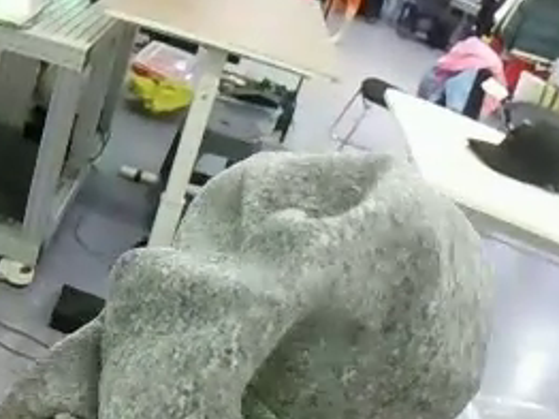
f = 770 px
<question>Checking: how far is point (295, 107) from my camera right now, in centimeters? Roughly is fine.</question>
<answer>367 centimeters</answer>
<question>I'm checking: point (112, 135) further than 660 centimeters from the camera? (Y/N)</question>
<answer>N</answer>
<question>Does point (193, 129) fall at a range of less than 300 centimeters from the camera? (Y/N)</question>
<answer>Y</answer>
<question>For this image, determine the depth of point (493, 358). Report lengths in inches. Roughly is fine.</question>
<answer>106 inches</answer>
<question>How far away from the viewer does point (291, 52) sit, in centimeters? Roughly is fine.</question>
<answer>185 centimeters</answer>
